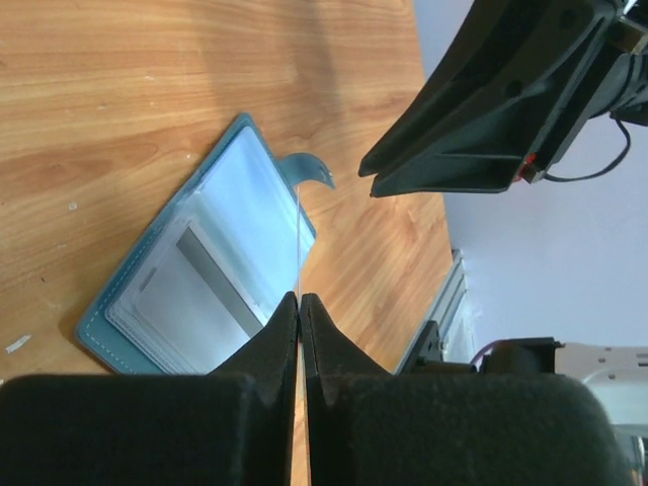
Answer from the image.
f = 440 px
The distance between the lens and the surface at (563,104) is 22.2cm.
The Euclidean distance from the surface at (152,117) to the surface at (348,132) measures 21.7cm.
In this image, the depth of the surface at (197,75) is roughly 23.1cm.
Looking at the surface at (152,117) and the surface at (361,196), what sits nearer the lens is the surface at (152,117).
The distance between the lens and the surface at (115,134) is 18.6cm.
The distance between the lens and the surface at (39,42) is 15.9cm.
